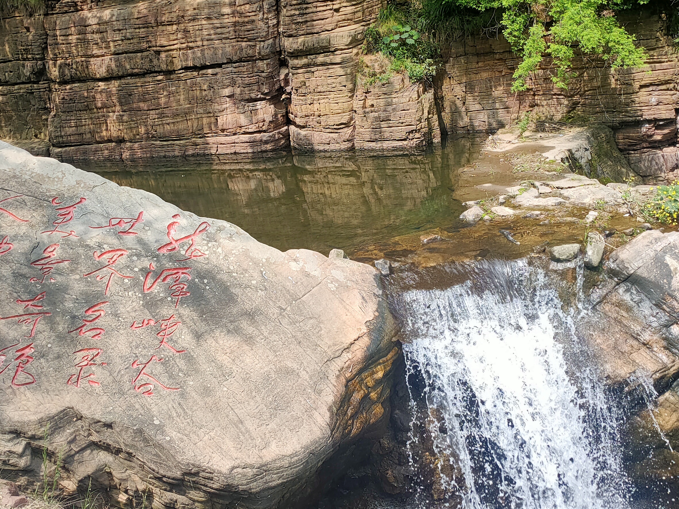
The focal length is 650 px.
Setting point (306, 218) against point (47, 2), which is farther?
point (47, 2)

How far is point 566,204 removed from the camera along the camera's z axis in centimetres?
720

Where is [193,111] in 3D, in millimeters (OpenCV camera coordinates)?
(-2737, -2689, 12420)

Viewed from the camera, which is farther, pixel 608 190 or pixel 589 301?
pixel 608 190

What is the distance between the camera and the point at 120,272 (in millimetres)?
4868

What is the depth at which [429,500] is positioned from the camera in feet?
18.4

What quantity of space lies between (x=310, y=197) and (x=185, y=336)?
4.89 m

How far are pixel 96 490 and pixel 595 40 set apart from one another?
25.9 feet

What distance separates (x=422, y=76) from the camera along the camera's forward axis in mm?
10546

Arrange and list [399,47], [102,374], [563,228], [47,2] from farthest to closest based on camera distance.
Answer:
1. [47,2]
2. [399,47]
3. [563,228]
4. [102,374]

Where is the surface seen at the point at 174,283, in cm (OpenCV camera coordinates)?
(-122, 22, 486)

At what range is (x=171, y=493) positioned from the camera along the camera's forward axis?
431 centimetres

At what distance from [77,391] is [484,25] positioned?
8.51 meters

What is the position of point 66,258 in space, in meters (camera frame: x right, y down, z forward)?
(-2.03, 0.04, 4.90)

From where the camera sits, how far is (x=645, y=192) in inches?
281

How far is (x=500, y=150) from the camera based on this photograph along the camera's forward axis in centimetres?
957

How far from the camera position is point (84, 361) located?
456 cm

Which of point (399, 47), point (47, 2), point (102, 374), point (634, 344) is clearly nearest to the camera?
point (102, 374)

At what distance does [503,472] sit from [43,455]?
3.61 meters

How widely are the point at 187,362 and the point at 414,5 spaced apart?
27.5ft

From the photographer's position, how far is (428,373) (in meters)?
5.67

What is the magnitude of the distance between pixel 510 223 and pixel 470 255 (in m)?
0.87

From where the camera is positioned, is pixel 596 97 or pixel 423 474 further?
pixel 596 97
